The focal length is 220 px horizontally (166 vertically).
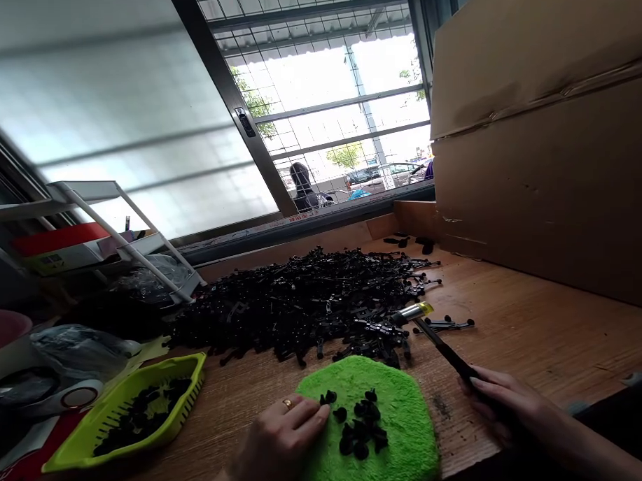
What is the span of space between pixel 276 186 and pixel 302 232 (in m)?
0.263

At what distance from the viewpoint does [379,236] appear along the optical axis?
3.305ft

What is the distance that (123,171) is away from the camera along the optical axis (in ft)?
2.658

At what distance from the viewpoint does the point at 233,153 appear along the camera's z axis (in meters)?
0.858

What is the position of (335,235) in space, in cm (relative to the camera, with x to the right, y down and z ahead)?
(6.3, -3.0, 94.2)

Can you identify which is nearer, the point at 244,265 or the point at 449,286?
the point at 449,286

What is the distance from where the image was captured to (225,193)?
3.000 ft

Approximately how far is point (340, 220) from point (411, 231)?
0.989 feet

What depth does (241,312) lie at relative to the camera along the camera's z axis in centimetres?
53.7

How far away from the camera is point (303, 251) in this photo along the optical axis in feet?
3.081

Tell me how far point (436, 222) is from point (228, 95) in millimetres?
892

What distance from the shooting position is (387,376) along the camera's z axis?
0.311 meters

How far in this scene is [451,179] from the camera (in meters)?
0.590

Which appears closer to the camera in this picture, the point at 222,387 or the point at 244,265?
the point at 222,387

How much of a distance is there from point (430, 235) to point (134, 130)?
1.158 meters

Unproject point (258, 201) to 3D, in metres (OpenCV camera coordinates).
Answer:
(-0.258, -0.216, 0.920)

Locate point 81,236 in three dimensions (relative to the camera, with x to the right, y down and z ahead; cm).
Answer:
(-62.6, -1.5, 59.1)

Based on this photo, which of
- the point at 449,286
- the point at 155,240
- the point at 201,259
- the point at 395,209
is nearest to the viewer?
the point at 449,286

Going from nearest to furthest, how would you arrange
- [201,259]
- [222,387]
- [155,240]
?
[222,387] → [155,240] → [201,259]

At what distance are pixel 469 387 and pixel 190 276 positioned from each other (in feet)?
2.933

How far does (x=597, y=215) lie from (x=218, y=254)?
3.463 feet

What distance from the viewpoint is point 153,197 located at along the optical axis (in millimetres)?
883

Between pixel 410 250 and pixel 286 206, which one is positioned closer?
pixel 410 250
